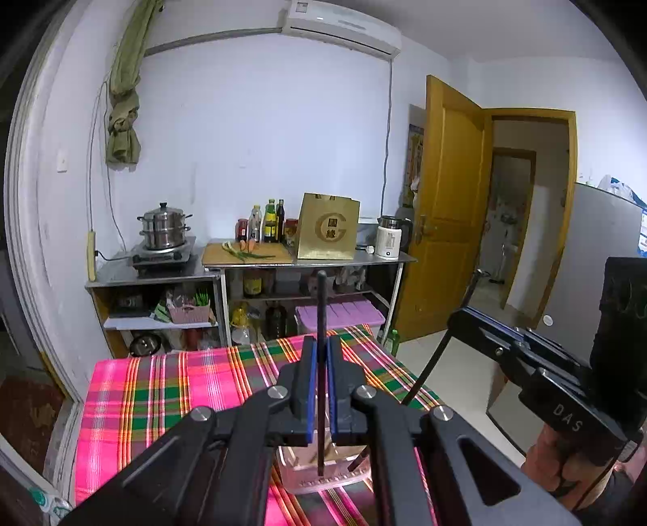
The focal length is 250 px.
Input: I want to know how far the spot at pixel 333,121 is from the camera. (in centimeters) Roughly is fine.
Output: Roughly 138 cm.
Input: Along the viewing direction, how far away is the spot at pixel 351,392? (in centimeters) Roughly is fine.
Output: Maybe 8 cm.
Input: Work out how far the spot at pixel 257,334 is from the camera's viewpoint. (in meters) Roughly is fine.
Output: The depth is 1.58 m.
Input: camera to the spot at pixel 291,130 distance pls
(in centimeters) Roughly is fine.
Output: 133 cm or so.
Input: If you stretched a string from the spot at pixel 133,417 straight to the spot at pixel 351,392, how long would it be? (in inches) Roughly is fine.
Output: About 20 in.
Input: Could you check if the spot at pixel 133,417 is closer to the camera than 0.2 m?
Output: nope
